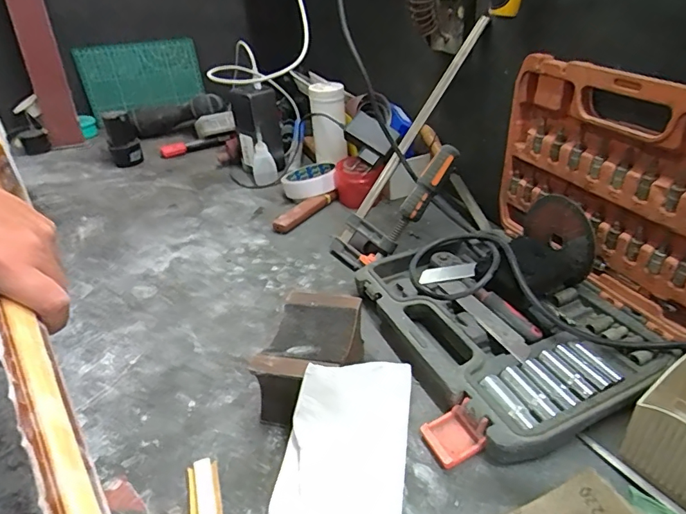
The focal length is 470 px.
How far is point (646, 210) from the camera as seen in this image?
363 mm

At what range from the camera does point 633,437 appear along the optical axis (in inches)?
11.60

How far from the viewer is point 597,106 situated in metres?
0.389

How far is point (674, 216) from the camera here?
0.341 metres

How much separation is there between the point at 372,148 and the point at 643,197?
0.346 m

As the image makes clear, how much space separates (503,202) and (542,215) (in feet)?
0.283

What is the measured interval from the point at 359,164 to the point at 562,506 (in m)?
0.467

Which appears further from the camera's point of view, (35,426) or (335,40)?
(335,40)

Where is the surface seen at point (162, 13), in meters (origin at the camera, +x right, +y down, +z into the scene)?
(-0.355, -0.482, 0.970)

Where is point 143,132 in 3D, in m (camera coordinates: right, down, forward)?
(-0.372, -0.234, 0.925)

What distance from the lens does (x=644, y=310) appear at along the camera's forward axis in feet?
1.264

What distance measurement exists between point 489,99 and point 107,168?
62.2 centimetres

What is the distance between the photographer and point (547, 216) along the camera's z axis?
1.443 feet

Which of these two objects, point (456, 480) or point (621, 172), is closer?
point (456, 480)

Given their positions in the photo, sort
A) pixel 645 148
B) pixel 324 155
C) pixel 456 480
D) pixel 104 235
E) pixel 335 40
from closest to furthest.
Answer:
pixel 456 480 → pixel 645 148 → pixel 104 235 → pixel 324 155 → pixel 335 40

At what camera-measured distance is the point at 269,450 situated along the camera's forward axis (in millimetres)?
350

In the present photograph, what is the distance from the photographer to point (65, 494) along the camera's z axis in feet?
0.743

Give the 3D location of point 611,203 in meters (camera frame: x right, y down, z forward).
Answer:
(0.236, -0.047, 0.393)

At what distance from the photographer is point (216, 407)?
15.31 inches

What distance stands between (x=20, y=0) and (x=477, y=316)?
89.2cm

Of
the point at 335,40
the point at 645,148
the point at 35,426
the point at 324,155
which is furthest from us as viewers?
the point at 335,40

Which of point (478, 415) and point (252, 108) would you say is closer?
point (478, 415)

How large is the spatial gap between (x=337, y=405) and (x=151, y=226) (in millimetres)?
434
